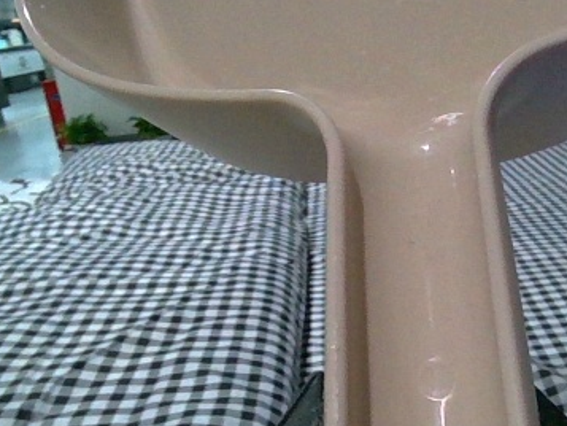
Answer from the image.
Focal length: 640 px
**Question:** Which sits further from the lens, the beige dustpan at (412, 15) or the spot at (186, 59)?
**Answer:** spot at (186, 59)

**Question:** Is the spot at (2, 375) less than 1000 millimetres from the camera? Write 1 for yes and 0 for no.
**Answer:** 1

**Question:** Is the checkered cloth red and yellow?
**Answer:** No, the checkered cloth is black and white.

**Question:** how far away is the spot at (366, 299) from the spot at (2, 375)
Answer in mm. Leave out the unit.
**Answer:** 514

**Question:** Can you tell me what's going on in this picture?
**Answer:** A glossy beige object with raised edges fills much of the view in front of a black-and-white checkered cloth, with some green plants and a pale floor in the background.

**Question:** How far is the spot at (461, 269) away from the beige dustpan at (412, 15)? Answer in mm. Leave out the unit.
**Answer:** 105

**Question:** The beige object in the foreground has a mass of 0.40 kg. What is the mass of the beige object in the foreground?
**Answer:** The beige object has a mass of 0.40 kg.

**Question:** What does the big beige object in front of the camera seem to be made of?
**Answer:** It seems to be made of smooth, glossy plastic.

